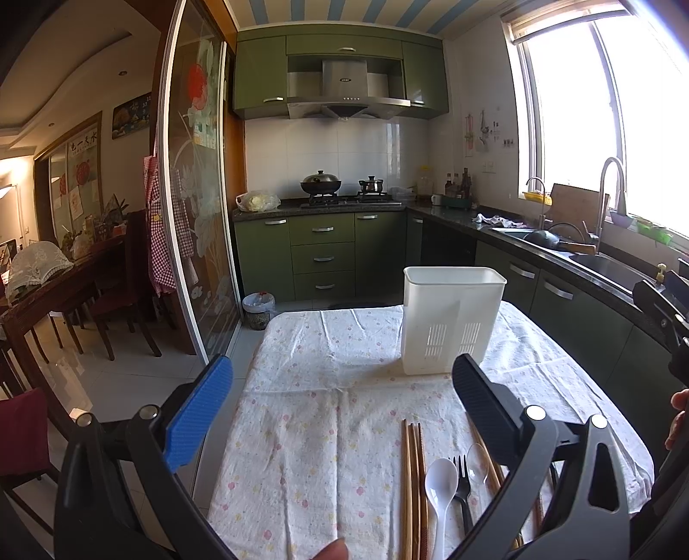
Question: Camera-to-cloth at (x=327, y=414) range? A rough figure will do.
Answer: 32 cm.

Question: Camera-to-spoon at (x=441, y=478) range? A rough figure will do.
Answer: 22 cm.

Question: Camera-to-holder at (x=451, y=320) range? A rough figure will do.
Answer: 34 cm.

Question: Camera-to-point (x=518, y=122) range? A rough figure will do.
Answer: 117 cm.

